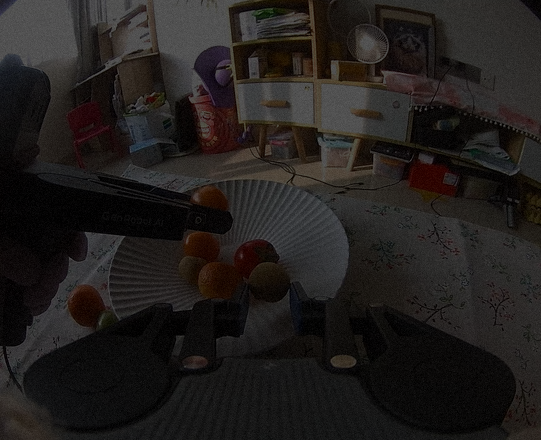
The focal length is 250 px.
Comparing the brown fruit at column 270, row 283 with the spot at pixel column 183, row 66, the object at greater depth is the spot at pixel column 183, row 66.
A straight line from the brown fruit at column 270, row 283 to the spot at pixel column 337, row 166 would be 3.4 ft long.
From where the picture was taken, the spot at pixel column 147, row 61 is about 4.3 ft away.
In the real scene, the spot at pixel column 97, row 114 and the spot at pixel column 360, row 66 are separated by 6.0 ft, point to point.
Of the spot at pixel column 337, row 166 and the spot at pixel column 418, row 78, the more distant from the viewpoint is the spot at pixel column 337, row 166.
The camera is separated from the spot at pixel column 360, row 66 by 2.5 ft.
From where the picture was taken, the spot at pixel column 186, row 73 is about 4.4 ft away.
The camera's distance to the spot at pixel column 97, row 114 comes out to 4.8 ft.
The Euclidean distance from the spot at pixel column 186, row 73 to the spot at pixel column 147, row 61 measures 1.2 ft.
